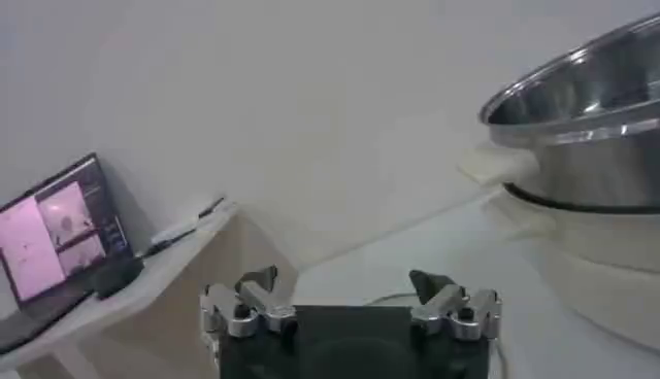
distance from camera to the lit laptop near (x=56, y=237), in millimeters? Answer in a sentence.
The lit laptop near (x=56, y=237) lies at roughly 819 mm from the camera.
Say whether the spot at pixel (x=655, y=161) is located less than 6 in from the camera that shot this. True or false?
false
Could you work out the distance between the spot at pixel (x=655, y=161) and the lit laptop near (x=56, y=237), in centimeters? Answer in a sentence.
The Euclidean distance from the spot at pixel (x=655, y=161) to the lit laptop near (x=56, y=237) measures 106.3 cm.
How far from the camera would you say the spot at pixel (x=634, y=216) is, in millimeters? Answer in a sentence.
The spot at pixel (x=634, y=216) is at a depth of 228 mm.
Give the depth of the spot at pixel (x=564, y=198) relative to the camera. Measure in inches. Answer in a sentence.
From the viewpoint of this photo, the spot at pixel (x=564, y=198) is 10.7 in away.
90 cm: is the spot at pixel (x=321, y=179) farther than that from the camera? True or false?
false
